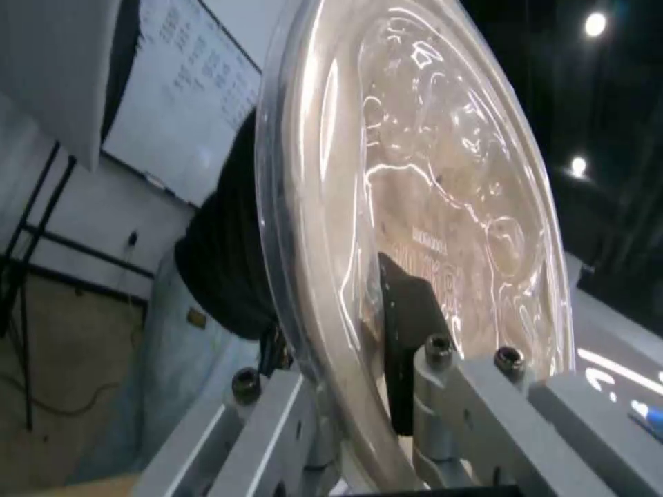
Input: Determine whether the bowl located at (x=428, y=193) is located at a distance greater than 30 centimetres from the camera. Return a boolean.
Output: false
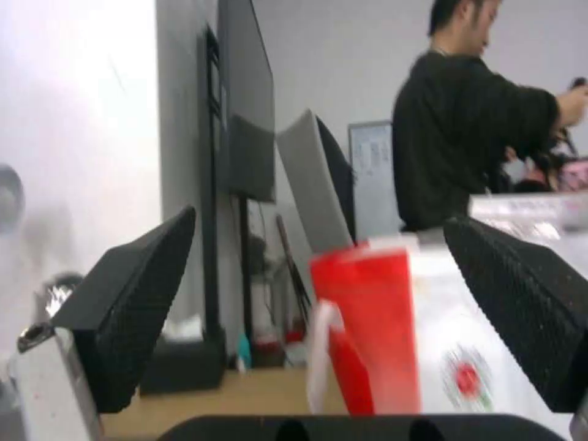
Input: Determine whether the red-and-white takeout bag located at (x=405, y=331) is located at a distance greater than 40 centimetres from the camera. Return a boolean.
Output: false
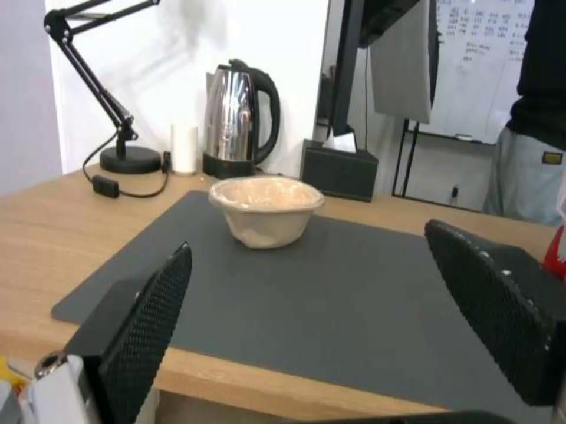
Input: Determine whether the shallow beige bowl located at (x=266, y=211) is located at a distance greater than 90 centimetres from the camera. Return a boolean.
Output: false
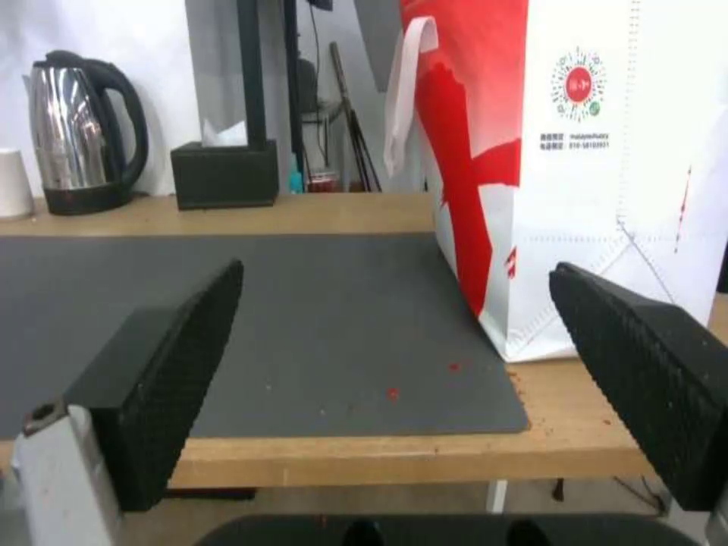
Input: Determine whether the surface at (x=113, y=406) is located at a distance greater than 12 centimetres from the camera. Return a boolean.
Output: false
